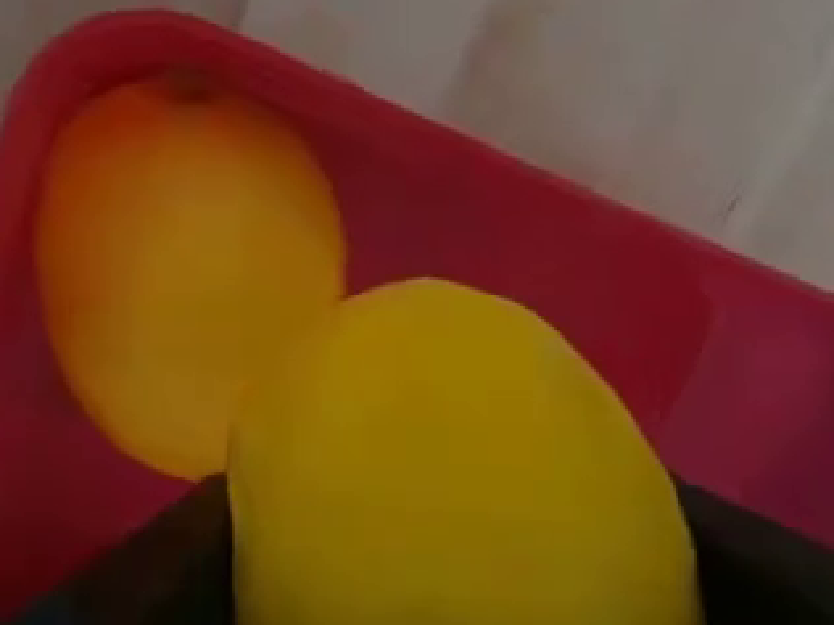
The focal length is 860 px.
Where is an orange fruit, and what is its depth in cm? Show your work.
Pixel: (180, 270)
Edges: (73, 395), (271, 112)
Size in the image = sqrt((271 - 73)^2 + (395 - 112)^2) = 345 px
Real size ≈ 5.9 cm
Distance from the camera = focal length * real size / size in the image = 860 * 5.9 / 345 = 14.7 cm
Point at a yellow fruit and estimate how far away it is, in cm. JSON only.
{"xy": [460, 563], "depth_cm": 7.5}
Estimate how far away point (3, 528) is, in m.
0.176
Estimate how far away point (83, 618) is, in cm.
6.6
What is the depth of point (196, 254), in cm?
13.6
